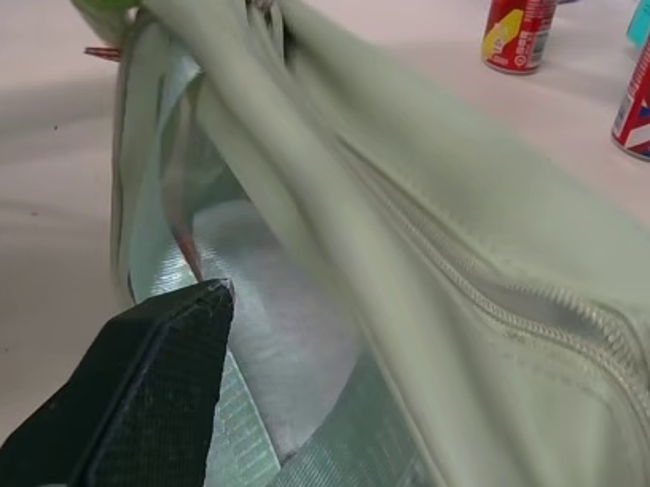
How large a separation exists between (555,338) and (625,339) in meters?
0.01

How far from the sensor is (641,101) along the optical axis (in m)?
0.42

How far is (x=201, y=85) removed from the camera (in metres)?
0.18

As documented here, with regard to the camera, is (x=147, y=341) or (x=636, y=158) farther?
(x=636, y=158)

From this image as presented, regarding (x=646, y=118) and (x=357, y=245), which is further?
(x=646, y=118)

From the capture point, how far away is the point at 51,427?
0.213 feet

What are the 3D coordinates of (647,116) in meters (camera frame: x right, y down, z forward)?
(0.227, -0.090, 0.419)

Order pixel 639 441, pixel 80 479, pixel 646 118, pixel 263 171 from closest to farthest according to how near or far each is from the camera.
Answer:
1. pixel 80 479
2. pixel 639 441
3. pixel 263 171
4. pixel 646 118

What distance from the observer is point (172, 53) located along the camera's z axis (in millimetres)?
194

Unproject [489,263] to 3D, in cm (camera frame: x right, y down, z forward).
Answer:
(3.8, 0.4, 14.0)

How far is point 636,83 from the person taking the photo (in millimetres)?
422

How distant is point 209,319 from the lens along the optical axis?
0.10 m

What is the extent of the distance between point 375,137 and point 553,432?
0.10m

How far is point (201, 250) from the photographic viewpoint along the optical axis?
200 mm

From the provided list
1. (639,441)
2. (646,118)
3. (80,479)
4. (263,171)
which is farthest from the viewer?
(646,118)

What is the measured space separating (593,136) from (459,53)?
0.511 ft

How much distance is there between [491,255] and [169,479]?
0.09 metres

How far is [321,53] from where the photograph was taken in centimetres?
19.1

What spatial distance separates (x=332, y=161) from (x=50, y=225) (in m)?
0.26

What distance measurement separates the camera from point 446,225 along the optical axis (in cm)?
15.2

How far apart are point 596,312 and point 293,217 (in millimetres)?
66

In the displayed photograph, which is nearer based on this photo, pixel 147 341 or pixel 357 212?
pixel 147 341

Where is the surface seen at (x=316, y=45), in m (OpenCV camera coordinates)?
(-0.002, -0.061, 0.193)
